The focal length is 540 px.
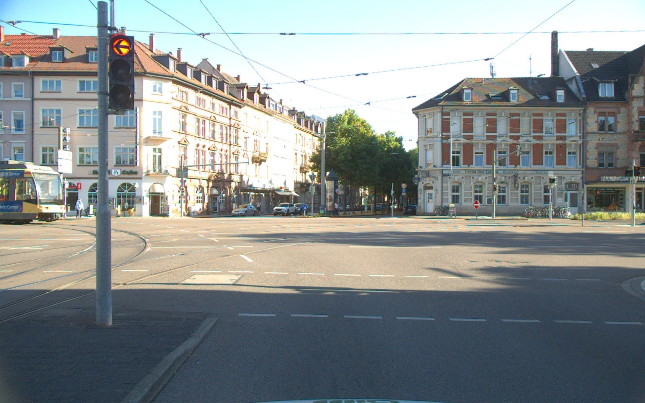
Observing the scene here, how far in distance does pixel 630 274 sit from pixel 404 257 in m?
5.07

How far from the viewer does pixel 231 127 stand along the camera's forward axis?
2893 inches

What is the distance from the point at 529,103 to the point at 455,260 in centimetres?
4956

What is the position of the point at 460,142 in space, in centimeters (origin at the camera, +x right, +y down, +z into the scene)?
(1417, -563, 5796)

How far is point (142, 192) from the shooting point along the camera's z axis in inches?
2251

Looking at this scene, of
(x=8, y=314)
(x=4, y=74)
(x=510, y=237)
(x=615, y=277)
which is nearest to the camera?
(x=8, y=314)

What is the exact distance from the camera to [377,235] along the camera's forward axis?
70.9 ft

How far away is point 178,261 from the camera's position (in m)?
12.4

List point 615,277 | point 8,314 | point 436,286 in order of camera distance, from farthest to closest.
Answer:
point 615,277 > point 436,286 > point 8,314

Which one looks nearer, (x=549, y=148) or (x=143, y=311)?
(x=143, y=311)

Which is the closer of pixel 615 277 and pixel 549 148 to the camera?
pixel 615 277

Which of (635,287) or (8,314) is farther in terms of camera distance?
(635,287)

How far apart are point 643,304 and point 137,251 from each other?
11931 millimetres

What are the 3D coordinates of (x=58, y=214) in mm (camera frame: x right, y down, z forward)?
(-15772, 876, 31728)

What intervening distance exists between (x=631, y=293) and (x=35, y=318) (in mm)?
9049

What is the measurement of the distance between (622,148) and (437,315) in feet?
196

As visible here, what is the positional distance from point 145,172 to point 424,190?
2992 centimetres

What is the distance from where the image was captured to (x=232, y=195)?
73327 millimetres

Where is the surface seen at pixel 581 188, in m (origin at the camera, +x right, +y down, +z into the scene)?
(27.12, -1.04, 58.10)

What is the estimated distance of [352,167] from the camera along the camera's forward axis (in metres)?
70.2

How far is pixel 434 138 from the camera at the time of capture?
191ft

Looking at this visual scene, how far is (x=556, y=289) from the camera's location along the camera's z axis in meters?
9.55

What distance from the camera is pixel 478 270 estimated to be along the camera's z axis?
11.8 m
